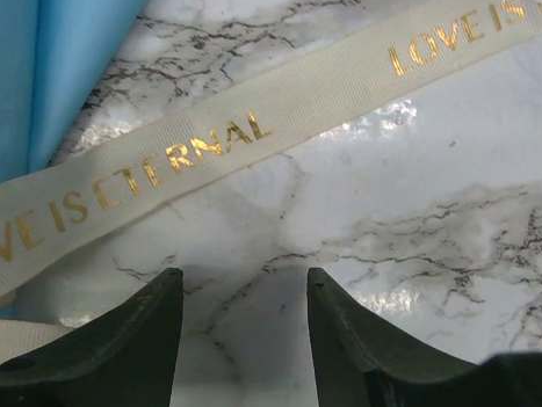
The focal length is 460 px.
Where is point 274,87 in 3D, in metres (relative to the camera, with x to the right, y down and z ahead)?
(0.001, -0.038, 0.153)

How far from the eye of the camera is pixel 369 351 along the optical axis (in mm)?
80

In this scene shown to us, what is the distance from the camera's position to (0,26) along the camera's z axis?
113 millimetres

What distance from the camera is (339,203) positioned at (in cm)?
15.8

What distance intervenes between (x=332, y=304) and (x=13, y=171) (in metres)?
0.093

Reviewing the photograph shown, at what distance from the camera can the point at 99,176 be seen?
14.4 cm

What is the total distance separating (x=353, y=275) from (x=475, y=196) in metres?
0.052

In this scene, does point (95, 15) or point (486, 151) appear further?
point (486, 151)

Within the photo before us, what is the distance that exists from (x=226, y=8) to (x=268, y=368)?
0.402 ft

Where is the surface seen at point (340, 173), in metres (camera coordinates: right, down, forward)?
(0.024, -0.010, 0.157)

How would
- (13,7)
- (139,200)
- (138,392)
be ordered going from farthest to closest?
(139,200), (13,7), (138,392)

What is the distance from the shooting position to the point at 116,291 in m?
0.151

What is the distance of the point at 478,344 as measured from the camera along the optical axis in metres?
0.167

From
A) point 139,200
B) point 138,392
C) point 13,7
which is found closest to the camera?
point 138,392

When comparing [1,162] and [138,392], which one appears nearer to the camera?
[138,392]

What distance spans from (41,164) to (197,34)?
6.4cm

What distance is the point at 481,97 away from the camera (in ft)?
0.526

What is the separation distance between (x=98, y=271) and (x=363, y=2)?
0.414ft

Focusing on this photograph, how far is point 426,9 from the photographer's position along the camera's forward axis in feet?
0.513

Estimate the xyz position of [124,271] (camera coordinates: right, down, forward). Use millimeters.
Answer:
(-49, 23, 151)

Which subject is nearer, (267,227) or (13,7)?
(13,7)

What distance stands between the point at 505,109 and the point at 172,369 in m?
0.141

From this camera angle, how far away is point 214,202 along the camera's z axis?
0.501 feet
